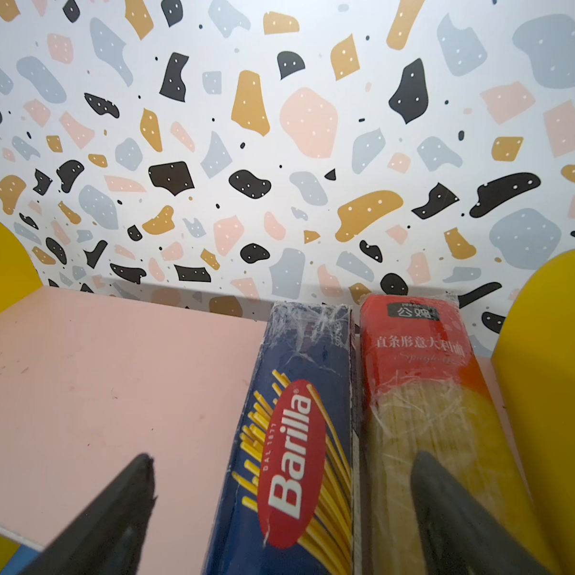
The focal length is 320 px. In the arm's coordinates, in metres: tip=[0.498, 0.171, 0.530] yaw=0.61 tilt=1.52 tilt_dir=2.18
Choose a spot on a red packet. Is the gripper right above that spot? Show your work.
Red packet: pixel (417, 372)
Where the gripper would land: (286, 571)
Offset right in the picture ≈ 0.088 m
Offset up in the picture ≈ 0.100 m
Picture right, in the arm's axes = (cos(yaw), sin(yaw)) = (cos(0.61), sin(0.61)) = (0.820, 0.573)
Picture up, in the arm's axes = (-sin(yaw), cos(yaw)) = (-0.573, 0.820)
Move = offset right × picture right + offset up × picture up = 0.088 × (0.820, 0.573) + 0.100 × (-0.573, 0.820) = (0.015, 0.132) m
Target = tip + move = (0.498, 0.171) + (0.015, 0.132) = (0.513, 0.303) m
Distance to move = √(0.015² + 0.132²) = 0.133 m
Lined up (within 0.02 m)? 0.133 ≥ 0.02, so no
